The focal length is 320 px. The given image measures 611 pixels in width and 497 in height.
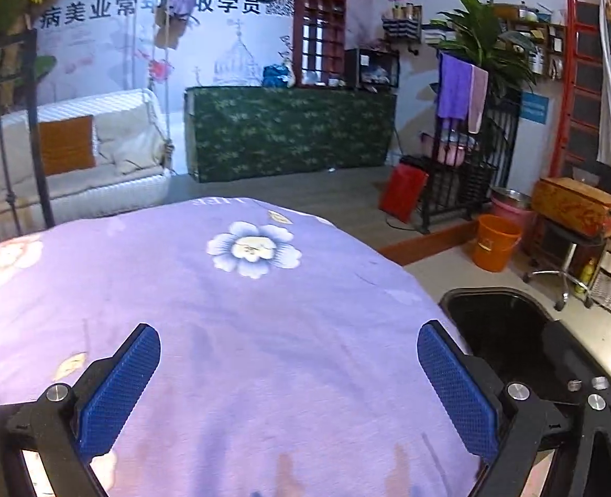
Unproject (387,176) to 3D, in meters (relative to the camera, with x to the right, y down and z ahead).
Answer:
(0.720, -0.618, 2.701)

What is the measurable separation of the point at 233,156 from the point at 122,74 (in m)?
1.19

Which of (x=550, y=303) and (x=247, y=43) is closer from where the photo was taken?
(x=550, y=303)

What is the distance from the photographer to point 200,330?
13.18 inches

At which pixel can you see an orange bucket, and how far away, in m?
[495, 241], 1.571 m

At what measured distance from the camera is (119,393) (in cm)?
7.5

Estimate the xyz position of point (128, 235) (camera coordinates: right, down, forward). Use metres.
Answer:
(-0.298, -0.020, 0.486)

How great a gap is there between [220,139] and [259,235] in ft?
6.48

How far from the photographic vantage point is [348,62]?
2.69 m

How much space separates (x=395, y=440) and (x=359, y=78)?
302.9cm

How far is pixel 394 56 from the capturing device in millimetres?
2672

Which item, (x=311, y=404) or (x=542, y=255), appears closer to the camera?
(x=311, y=404)

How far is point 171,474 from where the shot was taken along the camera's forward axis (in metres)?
0.18

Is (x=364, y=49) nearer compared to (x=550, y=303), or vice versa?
(x=550, y=303)

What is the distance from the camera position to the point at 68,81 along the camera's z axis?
1.78 m

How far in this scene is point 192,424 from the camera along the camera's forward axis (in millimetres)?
227

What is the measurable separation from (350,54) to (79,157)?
2.48 m

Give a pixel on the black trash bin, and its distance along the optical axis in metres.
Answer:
(499, 333), 0.487 metres

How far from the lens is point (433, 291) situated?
1484mm

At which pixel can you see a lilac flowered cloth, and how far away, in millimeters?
[194, 302], 377 millimeters
